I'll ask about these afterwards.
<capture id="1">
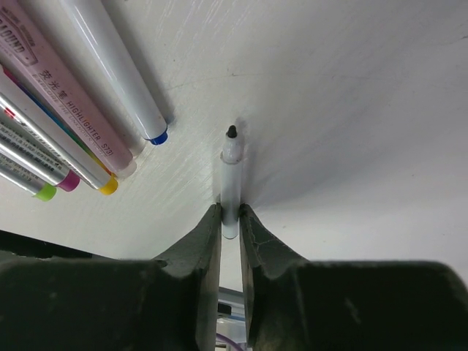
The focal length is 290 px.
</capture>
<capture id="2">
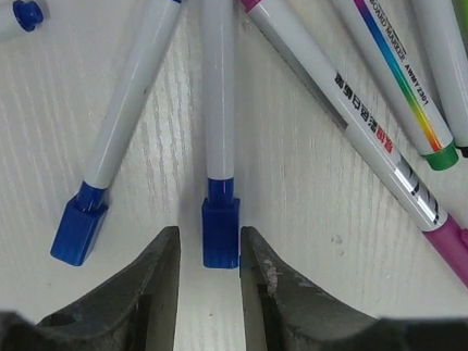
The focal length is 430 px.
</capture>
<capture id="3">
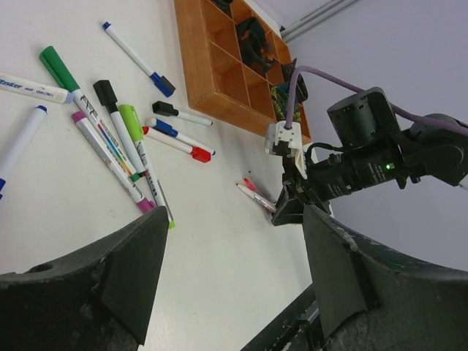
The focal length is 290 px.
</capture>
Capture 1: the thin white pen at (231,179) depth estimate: 12.2 centimeters
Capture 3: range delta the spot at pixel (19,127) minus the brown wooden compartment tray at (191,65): -18.4 centimeters
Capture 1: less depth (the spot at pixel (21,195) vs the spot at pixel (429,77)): The spot at pixel (429,77)
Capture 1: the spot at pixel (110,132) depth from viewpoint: 10.4 centimeters
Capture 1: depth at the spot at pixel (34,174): 13.5 centimeters
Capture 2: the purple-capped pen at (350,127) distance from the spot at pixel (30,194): 11.8 centimeters
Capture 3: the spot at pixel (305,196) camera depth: 39.3 centimeters
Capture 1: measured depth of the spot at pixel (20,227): 19.6 centimeters
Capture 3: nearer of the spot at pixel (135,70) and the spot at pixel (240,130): The spot at pixel (135,70)
